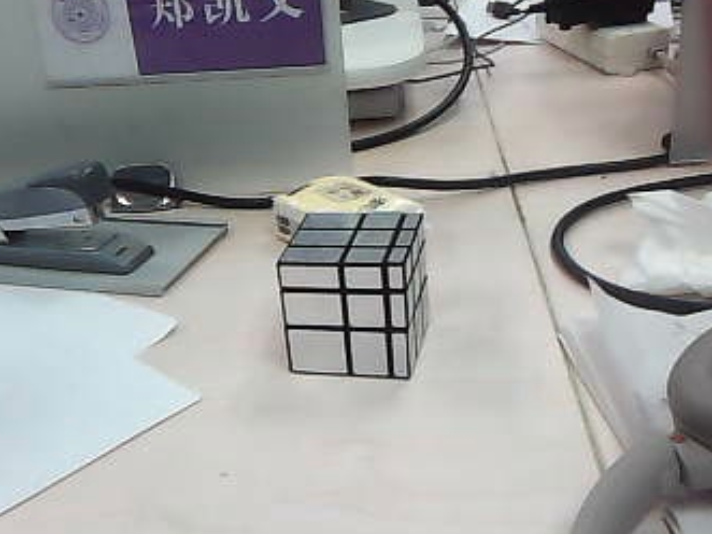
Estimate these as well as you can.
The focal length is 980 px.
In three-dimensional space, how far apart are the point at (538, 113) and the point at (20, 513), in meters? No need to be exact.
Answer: approx. 0.53 meters
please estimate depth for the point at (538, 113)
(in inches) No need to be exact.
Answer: approx. 30 inches
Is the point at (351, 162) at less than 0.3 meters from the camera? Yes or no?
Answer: no
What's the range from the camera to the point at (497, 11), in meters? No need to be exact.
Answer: approx. 1.07 meters
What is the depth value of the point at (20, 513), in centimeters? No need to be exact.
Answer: approx. 37 centimeters
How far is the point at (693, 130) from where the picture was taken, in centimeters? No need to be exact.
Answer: approx. 64 centimeters
